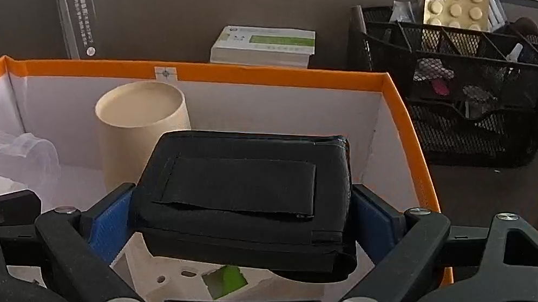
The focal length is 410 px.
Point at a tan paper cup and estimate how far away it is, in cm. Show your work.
Position in the image: (136, 112)
Opposite edges: (99, 139), (190, 127)
Apparent size = sqrt((190 - 99)**2 + (139 - 127)**2) = 92 px
Real size ~ 5.4 cm
Depth = focal length * real size / apparent size = 410 * 5.4 / 92 = 24.1 cm
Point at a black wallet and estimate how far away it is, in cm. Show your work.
Position in the image: (250, 200)
Opposite edges: (132, 201), (350, 209)
Apparent size = sqrt((350 - 132)**2 + (209 - 201)**2) = 218 px
Real size ~ 6.9 cm
Depth = focal length * real size / apparent size = 410 * 6.9 / 218 = 13.0 cm
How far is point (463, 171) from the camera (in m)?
0.312
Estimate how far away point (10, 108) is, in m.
0.290
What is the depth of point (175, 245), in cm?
11.8
